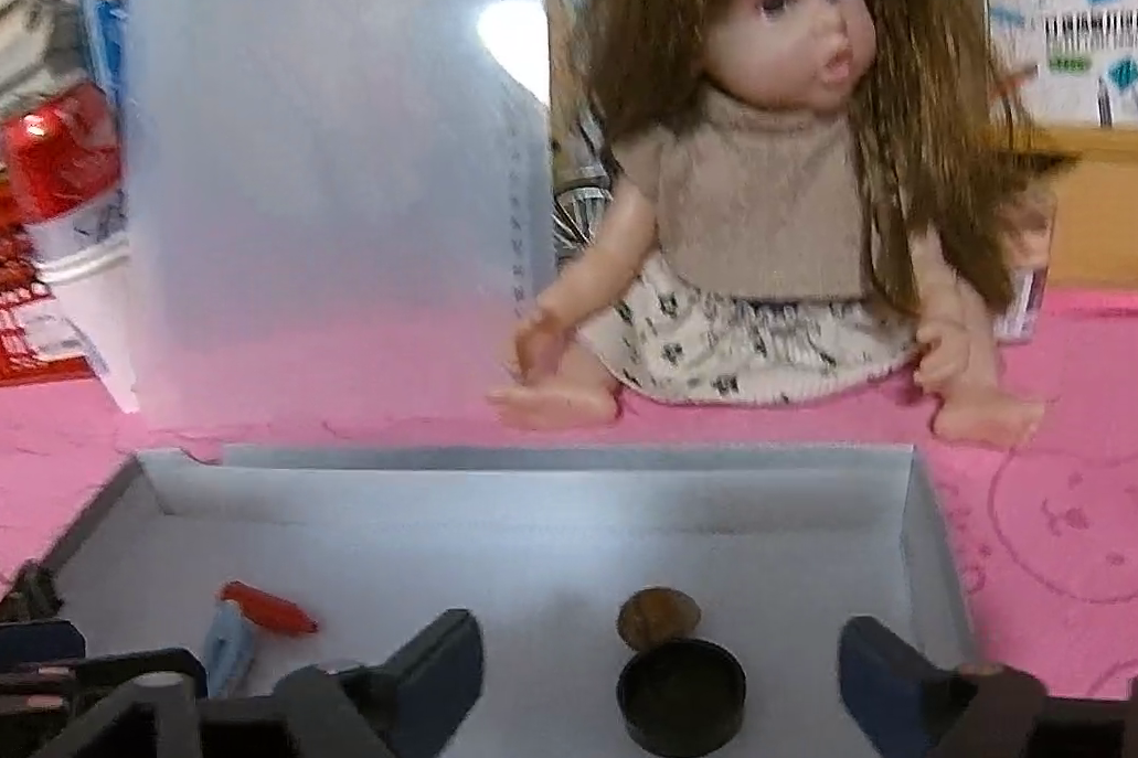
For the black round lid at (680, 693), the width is 33 mm.
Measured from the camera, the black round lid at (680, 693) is 209 mm away.
